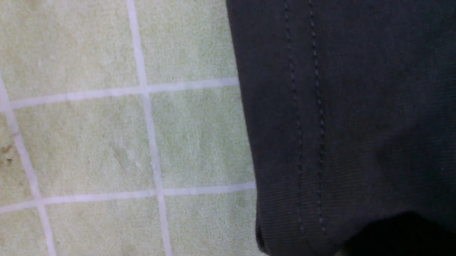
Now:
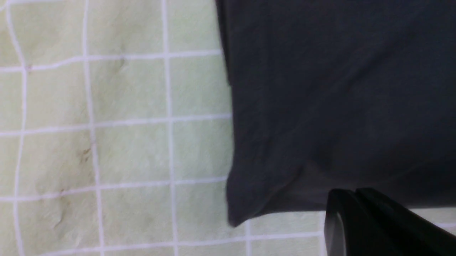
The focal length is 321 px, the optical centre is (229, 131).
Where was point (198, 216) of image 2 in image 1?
[206, 243]
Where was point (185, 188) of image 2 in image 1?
[182, 201]
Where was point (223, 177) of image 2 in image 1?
[246, 186]
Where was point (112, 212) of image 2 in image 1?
[69, 238]
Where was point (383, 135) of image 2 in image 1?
out of view
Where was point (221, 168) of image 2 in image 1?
[240, 168]
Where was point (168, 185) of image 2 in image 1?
[153, 196]
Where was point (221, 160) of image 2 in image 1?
[241, 156]
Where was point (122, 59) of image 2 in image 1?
out of view
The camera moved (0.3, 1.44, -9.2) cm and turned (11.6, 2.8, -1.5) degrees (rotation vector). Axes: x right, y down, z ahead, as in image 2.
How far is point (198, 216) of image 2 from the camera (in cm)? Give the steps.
Match in image 1: (206, 243)
Lens distortion: small
Corrected for the turn = (206, 243) rotated by (-11.6, -2.8, 1.5) degrees = (183, 323)
Disparity in y = 323 - 216 = 107 px
Pixels from centre = 323 - 131 = 192 px
Depth = (focal length * move down - pixels from centre * move ahead) / disparity = (321 * 1.44 - 192 * (-9.2)) / 107 = (462.24 - (-1766.4)) / 107 = 2228.64 / 107 = 20.8 cm
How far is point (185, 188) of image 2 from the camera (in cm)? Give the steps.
Match in image 1: (182, 201)
Lens distortion: small
Corrected for the turn = (182, 201) rotated by (-11.6, -2.8, 1.5) degrees = (159, 273)
Disparity in y = 273 - 188 = 85 px
Pixels from centre = 273 - 131 = 142 px
Depth = (focal length * move down - pixels from centre * move ahead) / disparity = (321 * 1.44 - 142 * (-9.2)) / 85 = (462.24 - (-1306.4)) / 85 = 1768.64 / 85 = 20.8 cm
